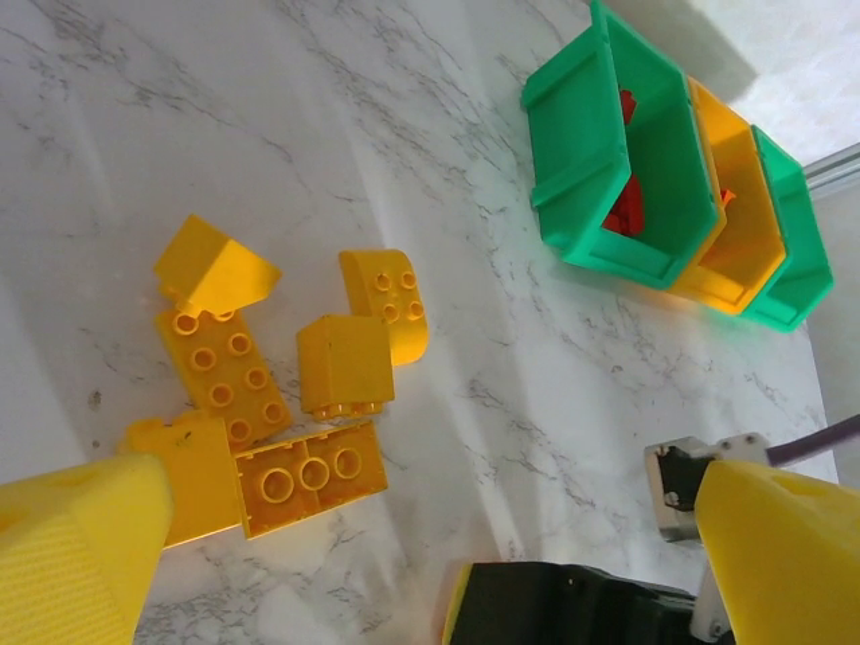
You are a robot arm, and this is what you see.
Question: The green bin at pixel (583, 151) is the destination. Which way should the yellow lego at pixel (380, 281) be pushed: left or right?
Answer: right

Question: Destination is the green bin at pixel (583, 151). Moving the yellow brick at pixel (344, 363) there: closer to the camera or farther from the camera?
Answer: farther

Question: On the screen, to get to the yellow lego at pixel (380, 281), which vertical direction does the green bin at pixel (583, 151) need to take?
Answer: down

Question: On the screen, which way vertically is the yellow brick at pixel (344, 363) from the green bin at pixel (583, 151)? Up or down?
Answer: down

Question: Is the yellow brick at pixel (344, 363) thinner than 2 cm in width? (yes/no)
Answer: No

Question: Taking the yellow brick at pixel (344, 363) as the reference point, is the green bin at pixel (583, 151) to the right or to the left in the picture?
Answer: right

